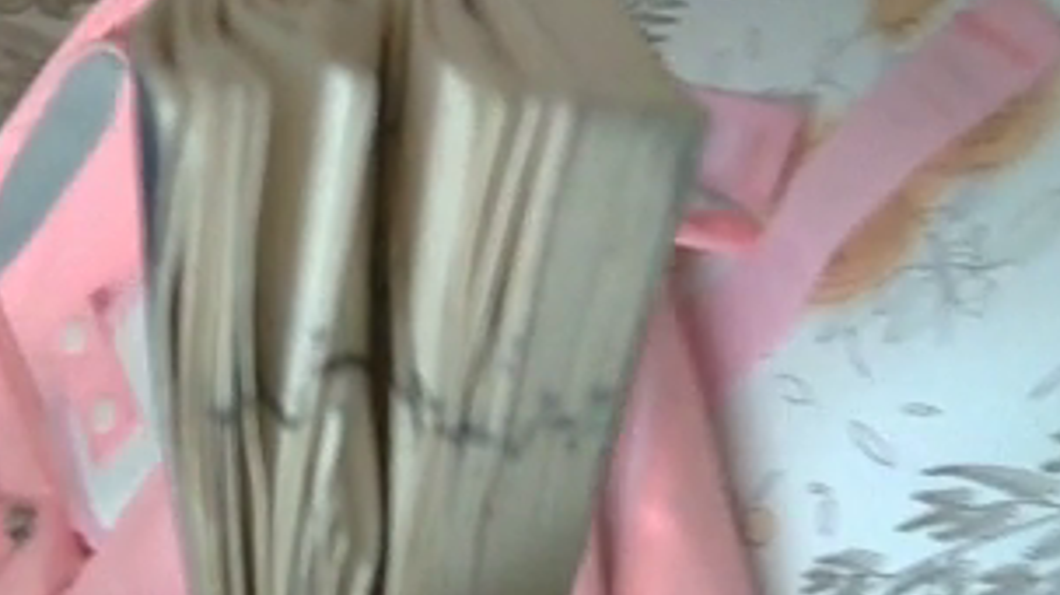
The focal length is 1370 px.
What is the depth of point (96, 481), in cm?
44.6
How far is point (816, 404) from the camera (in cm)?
32.2
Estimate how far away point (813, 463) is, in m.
0.320
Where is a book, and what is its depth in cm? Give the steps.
Location: (421, 138)
Endpoints: (150, 336), (608, 451)
Span in pixels = √((608 - 150)² + (451 - 336)²) = 472 px
Real span ≈ 1.8 cm
Distance from the camera = focal length × real span / span in pixels = 1370 × 1.8 / 472 = 5.2 cm
